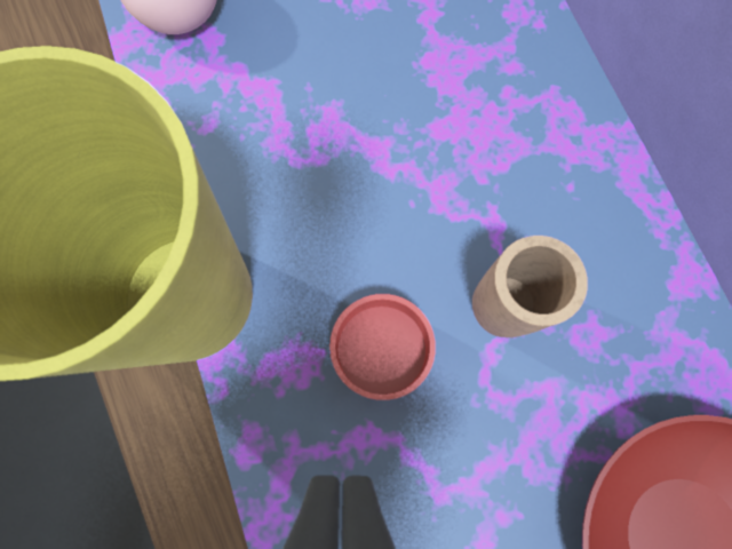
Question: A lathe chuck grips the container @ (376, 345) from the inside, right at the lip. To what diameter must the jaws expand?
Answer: 3.5 centimetres

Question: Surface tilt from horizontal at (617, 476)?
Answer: 40°

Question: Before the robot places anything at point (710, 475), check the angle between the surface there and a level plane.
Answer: 29°

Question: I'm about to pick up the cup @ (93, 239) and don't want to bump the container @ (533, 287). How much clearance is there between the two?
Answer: 8.4 centimetres

